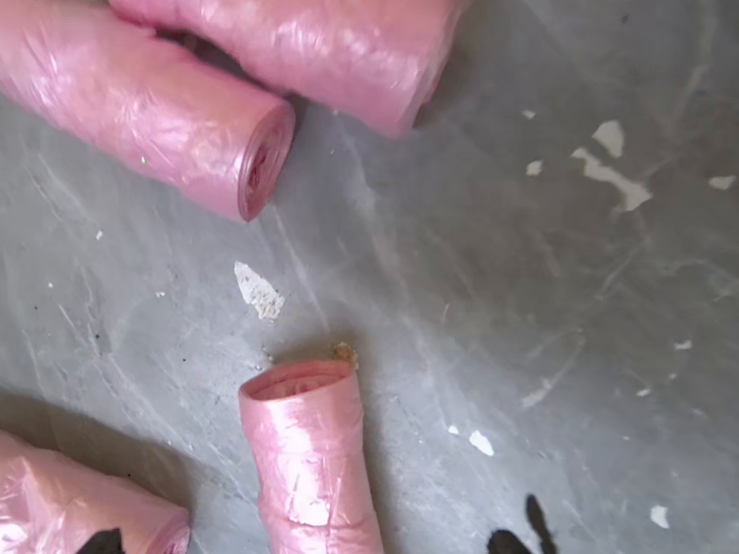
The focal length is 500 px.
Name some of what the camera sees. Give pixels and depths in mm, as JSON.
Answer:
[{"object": "slanted roll", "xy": [323, 541], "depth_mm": 148}]

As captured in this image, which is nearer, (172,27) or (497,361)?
(172,27)

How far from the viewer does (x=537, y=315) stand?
166mm

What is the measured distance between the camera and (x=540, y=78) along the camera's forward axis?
0.158 m

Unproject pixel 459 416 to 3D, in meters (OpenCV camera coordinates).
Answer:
(0.028, 0.043, 0.173)

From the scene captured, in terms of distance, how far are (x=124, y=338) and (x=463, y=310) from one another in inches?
4.95

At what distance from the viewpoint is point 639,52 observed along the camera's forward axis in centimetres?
15.5

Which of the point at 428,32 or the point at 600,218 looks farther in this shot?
the point at 600,218

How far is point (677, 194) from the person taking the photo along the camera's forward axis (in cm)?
15.9

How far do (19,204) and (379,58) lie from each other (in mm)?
152

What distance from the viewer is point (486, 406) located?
0.171 metres

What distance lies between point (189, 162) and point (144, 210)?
50 mm

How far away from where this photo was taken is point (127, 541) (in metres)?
0.157

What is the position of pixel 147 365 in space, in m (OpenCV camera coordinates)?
(-0.086, 0.032, 0.182)

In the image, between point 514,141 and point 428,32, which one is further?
point 514,141

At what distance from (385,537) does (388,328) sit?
7.0cm

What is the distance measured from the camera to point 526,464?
0.172 metres

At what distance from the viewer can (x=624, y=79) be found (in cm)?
15.6
